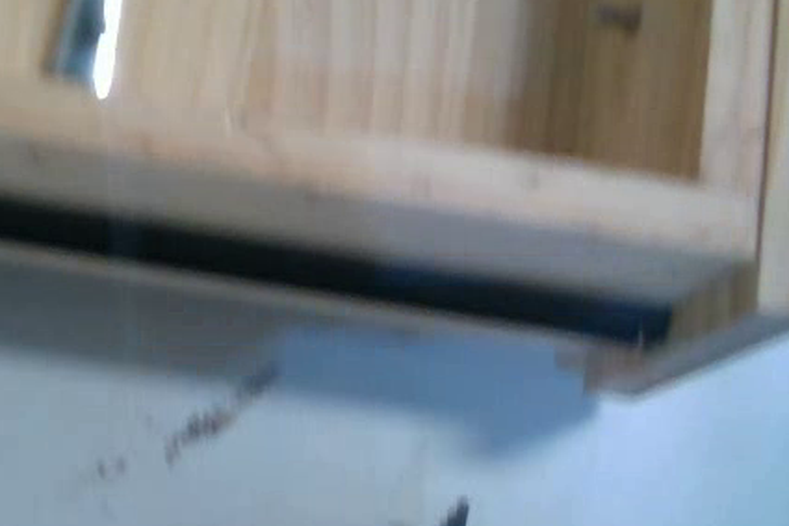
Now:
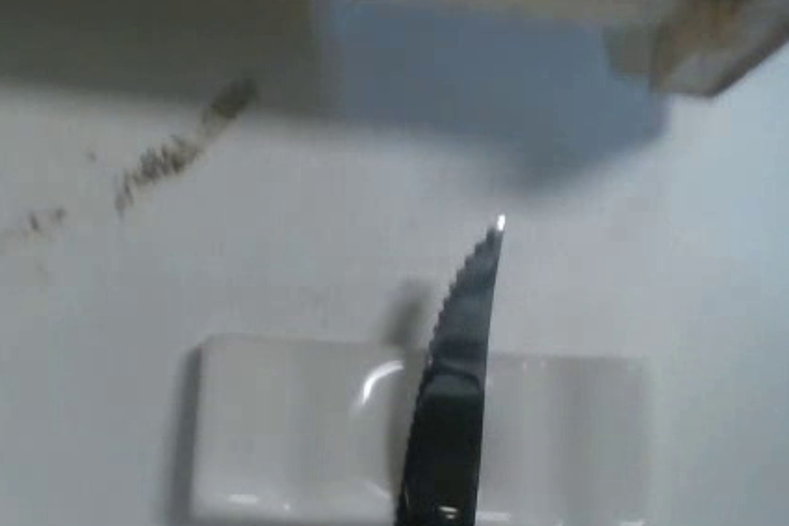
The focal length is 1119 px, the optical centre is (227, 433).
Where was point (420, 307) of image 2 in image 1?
out of view
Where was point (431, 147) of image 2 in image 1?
[413, 422]
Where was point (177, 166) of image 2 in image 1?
[214, 428]
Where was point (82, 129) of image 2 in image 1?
[143, 398]
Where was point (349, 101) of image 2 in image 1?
[351, 383]
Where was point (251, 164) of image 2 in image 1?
[273, 429]
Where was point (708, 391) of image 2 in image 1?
out of view
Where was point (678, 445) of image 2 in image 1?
out of view
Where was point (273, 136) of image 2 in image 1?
[291, 408]
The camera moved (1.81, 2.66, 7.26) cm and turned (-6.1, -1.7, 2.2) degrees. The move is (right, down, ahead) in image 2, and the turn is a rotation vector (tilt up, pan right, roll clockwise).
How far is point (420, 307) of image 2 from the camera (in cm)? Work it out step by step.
In image 1: out of view, so can't triangulate
Depth: about 27.2 cm
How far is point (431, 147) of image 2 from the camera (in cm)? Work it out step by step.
In image 1: (413, 422)
Lens distortion: small
Without the rotation = (413, 422) rotated by (6.1, 1.7, -2.2) degrees = (446, 294)
Disparity in y = 294 - 147 = 147 px
Pixels from centre = 294 - 433 = -139 px
Depth = (focal length * move down - pixels from centre * move ahead) / disparity = (1119 * 2.66 - (-139) * 7.26) / 147 = (2976.54 - (-1009.14)) / 147 = 3985.68 / 147 = 27.1 cm
